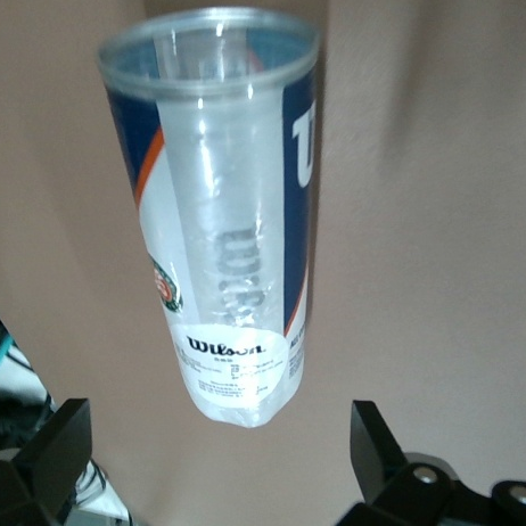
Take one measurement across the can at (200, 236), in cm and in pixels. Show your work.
True size ~ 19.5 cm
Opposite edges: (193, 400), (210, 8)
Size in the image = sqrt((210 - 193)**2 + (400 - 8)**2) = 392 px
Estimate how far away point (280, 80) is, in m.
0.125
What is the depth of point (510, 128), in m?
0.180
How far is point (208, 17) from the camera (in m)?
0.169
